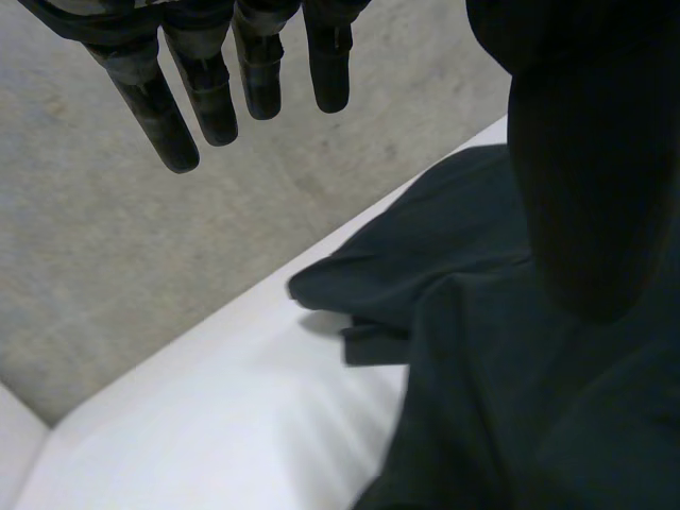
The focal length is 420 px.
Question: Range to the tabletop at 214,426?
Answer: By my estimate, the tabletop at 214,426 is 45.4 cm from the camera.

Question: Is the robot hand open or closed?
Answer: The hand looks open, with its thumb well apart from its fingers.

Question: Depth to pixel 405,152, please.
Answer: The camera is separated from pixel 405,152 by 84.6 cm.

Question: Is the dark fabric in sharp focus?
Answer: No, the dark fabric looks soft and blurry.

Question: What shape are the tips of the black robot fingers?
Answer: The fingertips are rounded.

